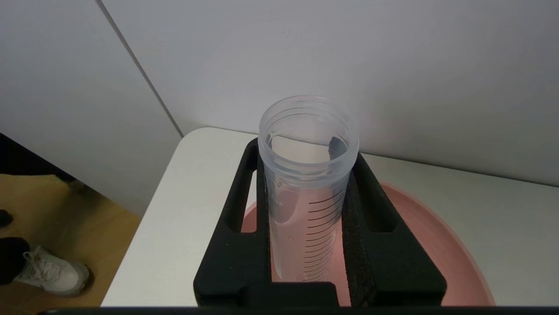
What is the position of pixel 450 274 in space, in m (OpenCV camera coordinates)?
(0.103, 0.071, 0.166)

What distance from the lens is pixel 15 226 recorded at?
3.516ft

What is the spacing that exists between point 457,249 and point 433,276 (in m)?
0.119

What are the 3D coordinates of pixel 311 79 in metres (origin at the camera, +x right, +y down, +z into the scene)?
(0.026, -0.056, 0.207)

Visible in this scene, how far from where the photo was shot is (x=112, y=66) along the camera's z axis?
9.57 inches

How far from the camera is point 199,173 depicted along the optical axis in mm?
277

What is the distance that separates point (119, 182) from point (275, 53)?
538mm

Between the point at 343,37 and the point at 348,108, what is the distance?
66 millimetres

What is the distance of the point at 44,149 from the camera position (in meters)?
0.504

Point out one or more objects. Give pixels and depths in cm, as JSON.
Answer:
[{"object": "red tube", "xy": [306, 183], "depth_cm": 9.5}, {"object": "tan floor", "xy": [53, 206], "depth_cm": 110.7}, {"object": "white shoe", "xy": [48, 275], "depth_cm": 88.8}]

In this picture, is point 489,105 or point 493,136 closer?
point 489,105

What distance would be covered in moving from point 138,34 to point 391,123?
205 millimetres

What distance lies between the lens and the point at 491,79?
0.173 metres

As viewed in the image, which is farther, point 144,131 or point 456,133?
point 144,131

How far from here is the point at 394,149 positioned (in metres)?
0.262

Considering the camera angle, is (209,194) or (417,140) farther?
(209,194)

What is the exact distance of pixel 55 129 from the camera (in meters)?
0.404

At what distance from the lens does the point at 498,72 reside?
6.62 inches
